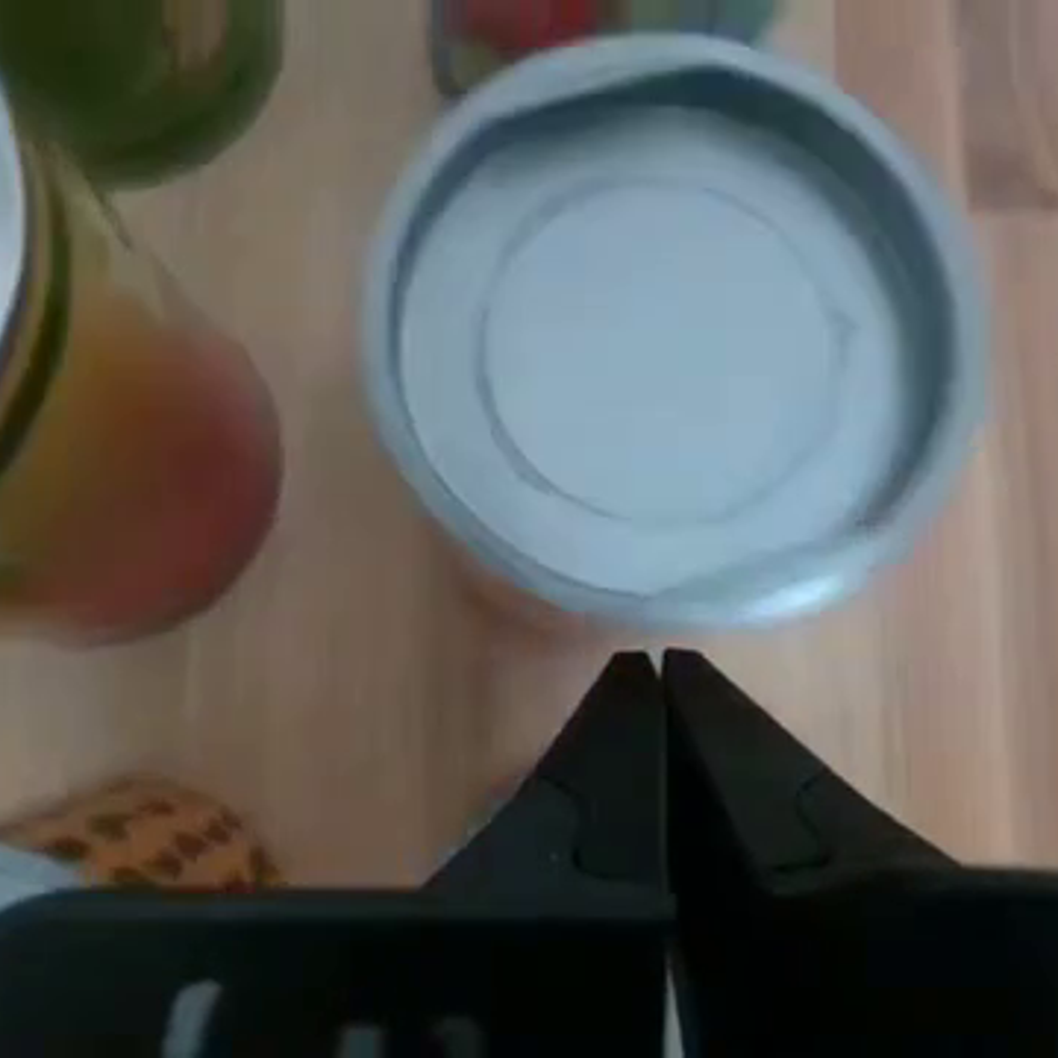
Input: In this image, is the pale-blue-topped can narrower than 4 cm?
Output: no
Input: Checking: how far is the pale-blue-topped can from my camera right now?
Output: Depth: 10.4 cm.
